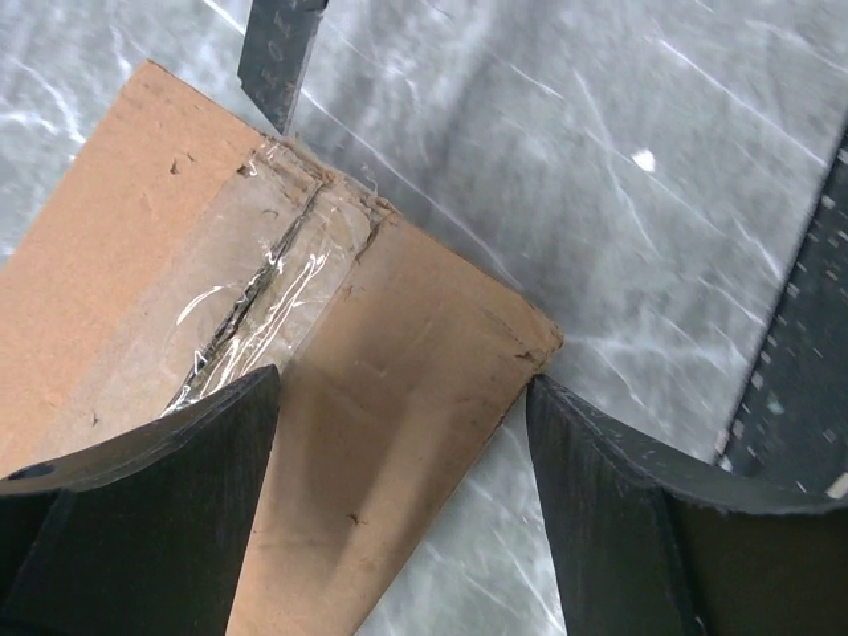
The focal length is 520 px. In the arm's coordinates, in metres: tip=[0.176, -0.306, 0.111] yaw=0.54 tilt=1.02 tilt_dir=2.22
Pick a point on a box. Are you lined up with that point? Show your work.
Box: at (199, 255)
Spot straight below the gripper: (401, 382)
Error right in the picture: about -0.062 m
Error up in the picture: about 0.037 m
Picture right, in the arm's axes = (cos(yaw), sin(yaw)) = (cos(0.54), sin(0.54)) = (0.858, 0.514)
Picture up, in the arm's axes = (-sin(yaw), cos(yaw)) = (-0.514, 0.858)
Move = error right * picture right + error up * picture up = -0.062 * (0.858, 0.514) + 0.037 * (-0.514, 0.858) = (-0.072, 0.000) m
Goal = tip + move = (0.176, -0.306) + (-0.072, 0.000) = (0.104, -0.306) m
Length of the move = sqrt((-0.072)^2 + 0.000^2) = 0.072 m
Lined up (within 0.02 m)? 0.072 >= 0.02, so no
